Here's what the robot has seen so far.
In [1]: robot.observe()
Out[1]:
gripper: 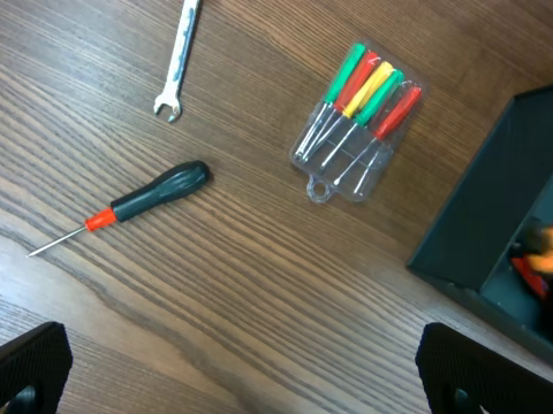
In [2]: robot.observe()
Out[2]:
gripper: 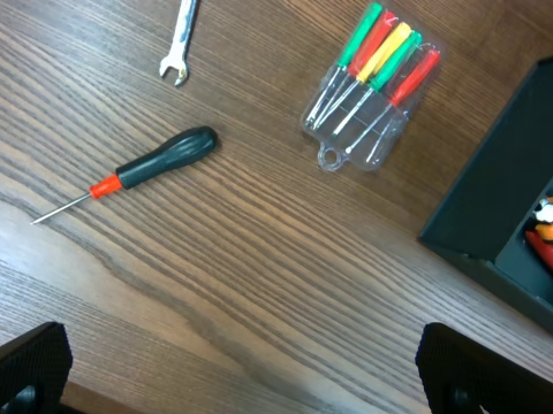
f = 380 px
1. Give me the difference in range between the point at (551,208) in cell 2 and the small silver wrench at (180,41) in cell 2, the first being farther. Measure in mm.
41 mm
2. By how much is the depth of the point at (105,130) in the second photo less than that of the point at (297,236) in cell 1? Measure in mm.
44 mm
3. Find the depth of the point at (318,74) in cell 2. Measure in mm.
291 mm
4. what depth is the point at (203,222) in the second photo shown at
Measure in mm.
286 mm
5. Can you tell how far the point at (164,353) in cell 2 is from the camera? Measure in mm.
292 mm
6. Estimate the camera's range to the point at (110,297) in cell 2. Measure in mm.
278 mm
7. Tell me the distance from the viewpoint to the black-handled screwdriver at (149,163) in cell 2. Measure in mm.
258 mm
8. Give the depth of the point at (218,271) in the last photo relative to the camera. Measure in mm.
293 mm
